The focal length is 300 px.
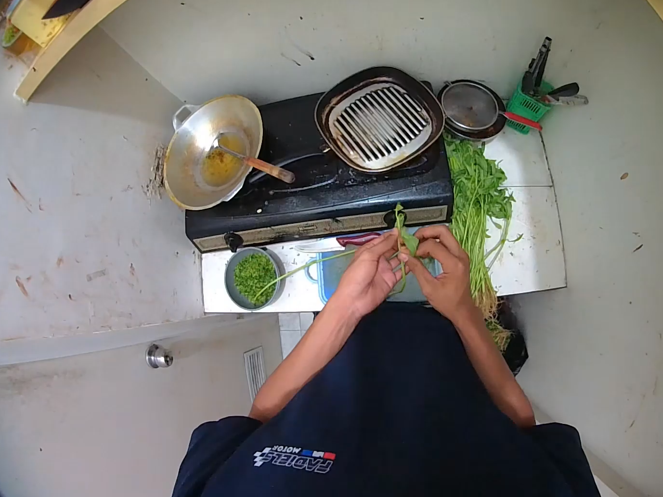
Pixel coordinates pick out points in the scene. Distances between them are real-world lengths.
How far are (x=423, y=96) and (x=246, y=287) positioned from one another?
678 mm

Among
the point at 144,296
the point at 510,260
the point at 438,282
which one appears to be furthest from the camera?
the point at 510,260

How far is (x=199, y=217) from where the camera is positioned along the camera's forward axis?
0.751m

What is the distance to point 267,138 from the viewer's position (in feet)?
2.432

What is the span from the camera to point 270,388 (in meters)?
0.416

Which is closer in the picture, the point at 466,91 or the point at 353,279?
the point at 353,279

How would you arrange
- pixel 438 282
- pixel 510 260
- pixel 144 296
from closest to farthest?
pixel 438 282 < pixel 144 296 < pixel 510 260

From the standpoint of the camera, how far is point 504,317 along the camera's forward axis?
1.046 metres

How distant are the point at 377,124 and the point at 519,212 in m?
0.466

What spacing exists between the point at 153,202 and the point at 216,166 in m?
0.198

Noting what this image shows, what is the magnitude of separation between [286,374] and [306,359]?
42 mm

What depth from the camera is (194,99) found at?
29.98 inches

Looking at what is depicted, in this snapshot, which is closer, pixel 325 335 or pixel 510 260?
pixel 325 335

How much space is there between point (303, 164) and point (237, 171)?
0.175 meters

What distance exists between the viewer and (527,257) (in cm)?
68.2

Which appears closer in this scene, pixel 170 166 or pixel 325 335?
pixel 325 335

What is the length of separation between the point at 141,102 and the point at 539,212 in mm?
1152

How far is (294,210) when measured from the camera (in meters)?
0.706

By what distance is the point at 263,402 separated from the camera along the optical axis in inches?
16.28

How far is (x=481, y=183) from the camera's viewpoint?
0.686 m

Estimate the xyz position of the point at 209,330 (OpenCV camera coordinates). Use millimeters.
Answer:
(-462, 297, 1009)

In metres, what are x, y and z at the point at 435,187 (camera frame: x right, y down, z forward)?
(0.234, -0.141, 0.640)

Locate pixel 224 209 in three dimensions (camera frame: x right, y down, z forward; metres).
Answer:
(-0.281, -0.100, 0.732)
